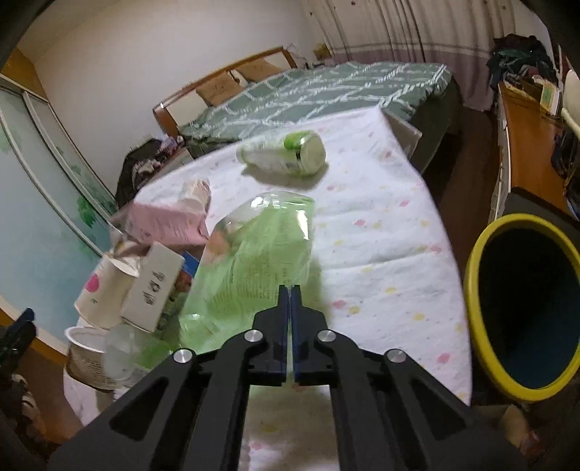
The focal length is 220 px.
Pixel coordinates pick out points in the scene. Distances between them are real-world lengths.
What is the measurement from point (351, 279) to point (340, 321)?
37mm

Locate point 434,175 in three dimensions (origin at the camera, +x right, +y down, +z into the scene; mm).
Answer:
(1011, -425, 1253)

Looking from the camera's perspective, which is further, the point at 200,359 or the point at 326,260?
the point at 326,260

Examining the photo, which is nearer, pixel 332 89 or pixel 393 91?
pixel 393 91

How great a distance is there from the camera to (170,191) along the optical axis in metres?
0.437

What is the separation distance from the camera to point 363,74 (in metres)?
1.324

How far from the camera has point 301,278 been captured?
14.6 cm

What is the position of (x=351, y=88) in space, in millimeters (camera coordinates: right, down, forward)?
(387, -912, 1105)

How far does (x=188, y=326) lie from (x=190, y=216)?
14.0 centimetres

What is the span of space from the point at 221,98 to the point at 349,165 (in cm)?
230.7

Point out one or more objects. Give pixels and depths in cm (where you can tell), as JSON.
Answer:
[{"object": "worktop", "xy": [381, 232], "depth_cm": 18.9}, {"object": "green plastic bag", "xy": [253, 261], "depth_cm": 14.8}, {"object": "green-capped bottle", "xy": [286, 152], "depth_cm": 26.7}, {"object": "yellow-rimmed bin", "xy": [522, 308]}]

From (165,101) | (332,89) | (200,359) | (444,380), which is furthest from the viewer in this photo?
(165,101)

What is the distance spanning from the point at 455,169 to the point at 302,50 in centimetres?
279.1

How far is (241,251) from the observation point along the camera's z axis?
0.154 m

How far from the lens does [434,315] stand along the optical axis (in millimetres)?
125

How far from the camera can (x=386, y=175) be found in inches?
9.20

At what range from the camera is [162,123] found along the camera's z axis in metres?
1.829

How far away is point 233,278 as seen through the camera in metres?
0.147
